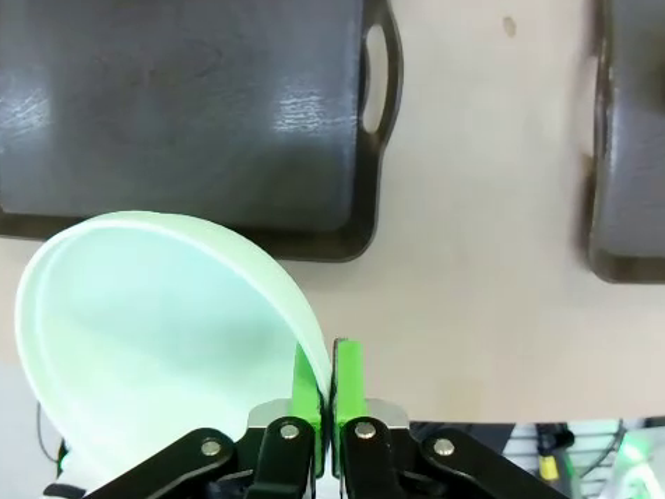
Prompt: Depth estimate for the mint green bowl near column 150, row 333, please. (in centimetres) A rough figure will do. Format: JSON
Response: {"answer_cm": 17}

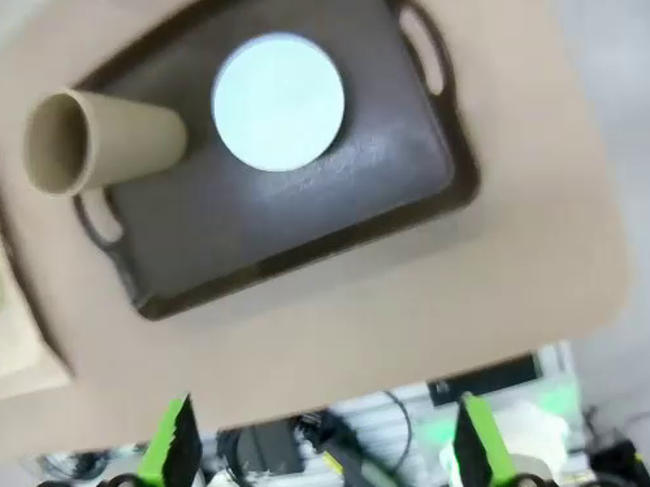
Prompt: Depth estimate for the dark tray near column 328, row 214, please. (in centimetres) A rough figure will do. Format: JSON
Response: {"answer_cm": 45}

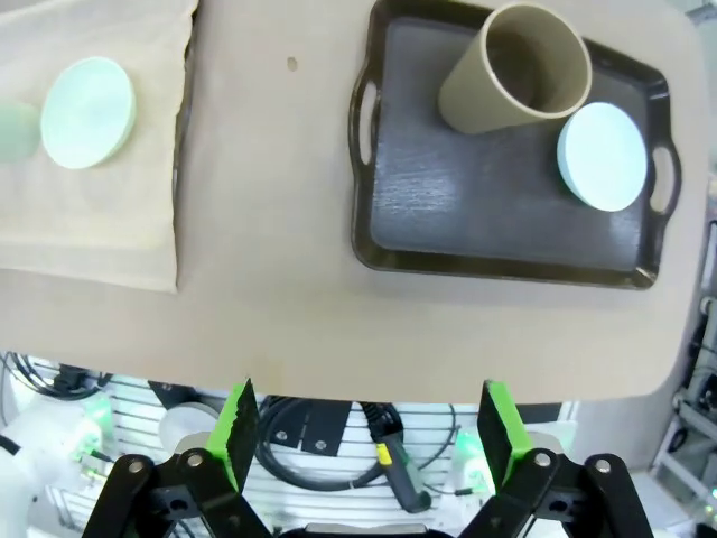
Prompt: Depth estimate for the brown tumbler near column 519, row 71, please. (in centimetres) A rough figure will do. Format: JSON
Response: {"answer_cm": 32}

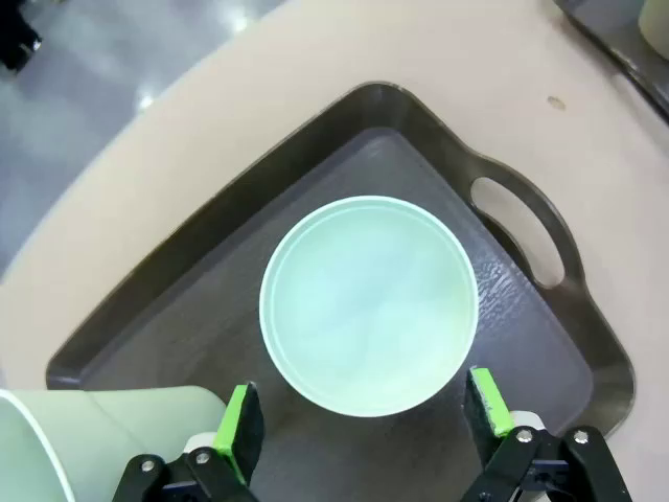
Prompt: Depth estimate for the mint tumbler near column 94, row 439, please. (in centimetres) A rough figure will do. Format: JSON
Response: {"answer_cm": 12}

